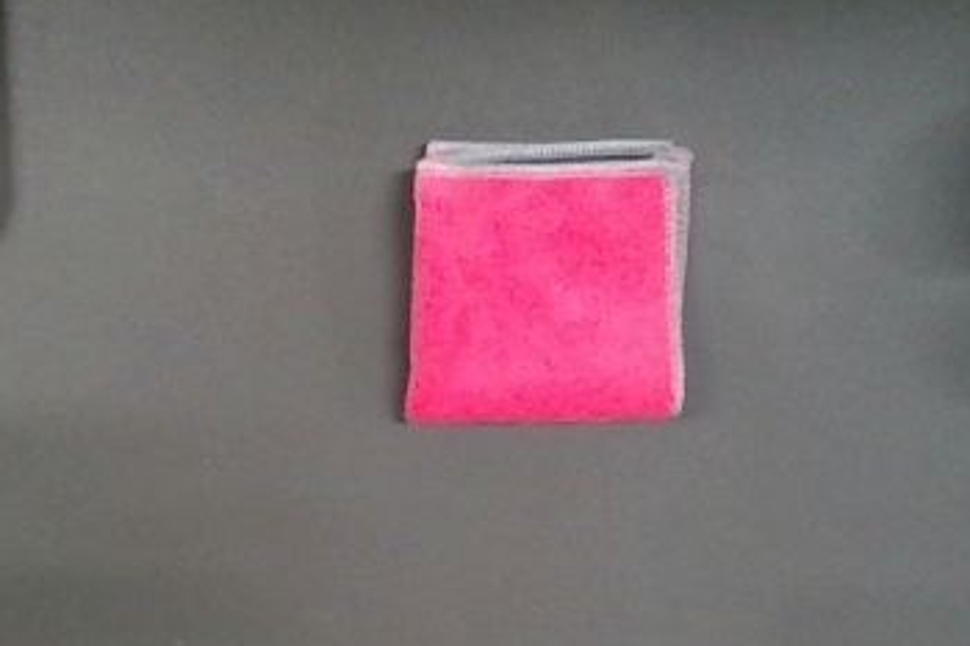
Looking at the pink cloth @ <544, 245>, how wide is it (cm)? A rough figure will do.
roughly 12cm
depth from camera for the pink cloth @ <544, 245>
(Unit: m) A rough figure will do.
roughly 0.47m
